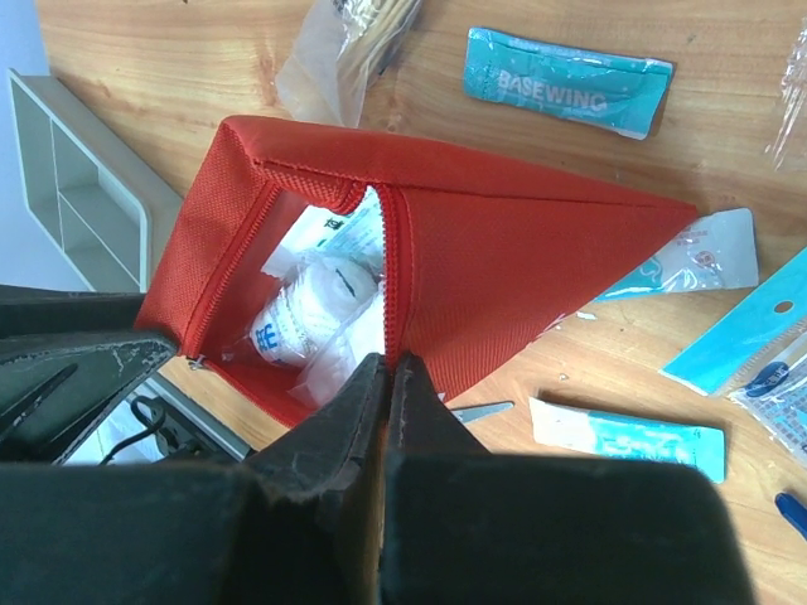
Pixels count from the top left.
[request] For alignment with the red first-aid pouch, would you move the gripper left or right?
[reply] Easy: right.
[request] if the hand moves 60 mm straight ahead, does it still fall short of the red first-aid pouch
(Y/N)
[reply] N
